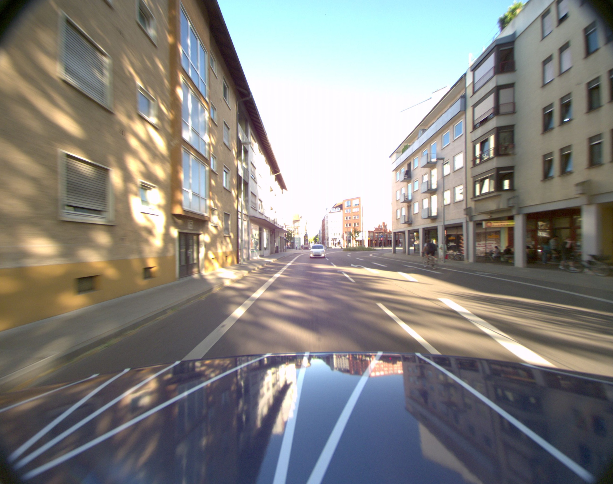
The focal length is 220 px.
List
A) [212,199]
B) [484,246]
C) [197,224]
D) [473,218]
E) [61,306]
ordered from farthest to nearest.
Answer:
[484,246] → [473,218] → [212,199] → [197,224] → [61,306]

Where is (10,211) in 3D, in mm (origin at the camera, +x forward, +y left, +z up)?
(3783, 5214, 570)

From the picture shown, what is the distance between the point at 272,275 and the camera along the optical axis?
11.4 meters

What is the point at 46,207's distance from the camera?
14.1 ft

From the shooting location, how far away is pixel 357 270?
1327cm

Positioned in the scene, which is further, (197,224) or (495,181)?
(495,181)

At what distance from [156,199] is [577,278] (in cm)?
1831

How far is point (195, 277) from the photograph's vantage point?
989cm

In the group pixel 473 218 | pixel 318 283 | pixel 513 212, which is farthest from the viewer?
pixel 473 218

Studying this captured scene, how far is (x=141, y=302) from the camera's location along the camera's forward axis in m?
5.95

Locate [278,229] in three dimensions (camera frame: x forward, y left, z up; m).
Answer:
(33.93, 4.67, 2.31)

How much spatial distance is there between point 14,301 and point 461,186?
24.5m

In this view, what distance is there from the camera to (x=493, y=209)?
47.3 feet

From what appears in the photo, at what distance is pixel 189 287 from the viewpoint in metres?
8.04

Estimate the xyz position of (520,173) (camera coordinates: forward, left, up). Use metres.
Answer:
(13.34, -13.16, 4.38)

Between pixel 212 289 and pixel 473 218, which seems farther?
pixel 473 218

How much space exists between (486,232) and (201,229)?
23.4 metres

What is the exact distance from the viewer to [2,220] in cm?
367

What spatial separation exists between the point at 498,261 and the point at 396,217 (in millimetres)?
16336

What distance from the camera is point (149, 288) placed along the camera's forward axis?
7.04 m

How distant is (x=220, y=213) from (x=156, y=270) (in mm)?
5911

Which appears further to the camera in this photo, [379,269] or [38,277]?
[379,269]

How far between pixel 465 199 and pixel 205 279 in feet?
67.3
